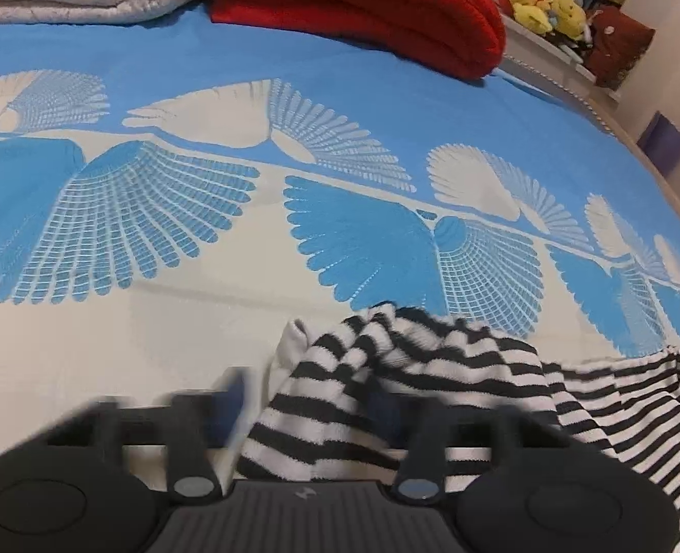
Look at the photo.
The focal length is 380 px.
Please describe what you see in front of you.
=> A bed or similar flat surface is covered with a blue and white sheet patterned with fan-like shapes. A crumpled black-and-white striped cloth item lies near the gripper, and thick folded red and grey fabrics sit at the far side. Some yellow plush-looking toys are on a ledge in the top right corner.
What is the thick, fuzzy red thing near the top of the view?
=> A folded red blanket or similar soft fabric
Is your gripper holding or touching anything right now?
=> The open jaws are over the black-and-white striped cloth and do not clearly grip it, though I can't tell whether they are touching it.
Checking: how far is the surface at (375, 171) from my camera right now? In inches, please. Return JSON.
=> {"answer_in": 14}
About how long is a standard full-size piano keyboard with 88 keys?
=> About 1.2 metres
What distance is the surface at (95, 336) from the camera at? In inches, please. Return JSON.
=> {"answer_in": 7}
How far into the scene is the striped garment at pixel (420, 377), counting from the camera? In inches, please. Return JSON.
=> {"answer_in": 7}
Could you tell me how far apart the striped garment at pixel (420, 377) and the surface at (279, 252) really are? In inches, please. Return JSON.
=> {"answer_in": 5}
